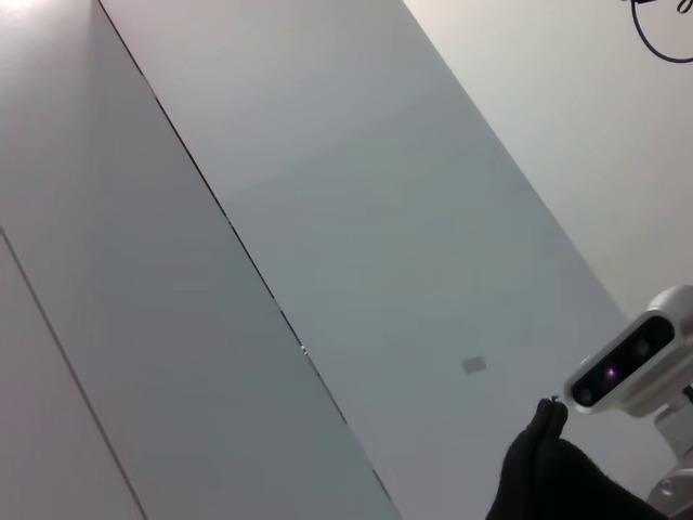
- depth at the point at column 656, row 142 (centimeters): 162
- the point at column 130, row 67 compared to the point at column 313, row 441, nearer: point at column 313, row 441
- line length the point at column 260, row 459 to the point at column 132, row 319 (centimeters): 22
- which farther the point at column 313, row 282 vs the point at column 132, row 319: point at column 313, row 282
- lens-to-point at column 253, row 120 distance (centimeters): 102
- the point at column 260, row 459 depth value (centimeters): 76
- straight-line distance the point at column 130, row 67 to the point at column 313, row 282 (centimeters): 43
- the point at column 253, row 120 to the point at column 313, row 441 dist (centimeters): 49
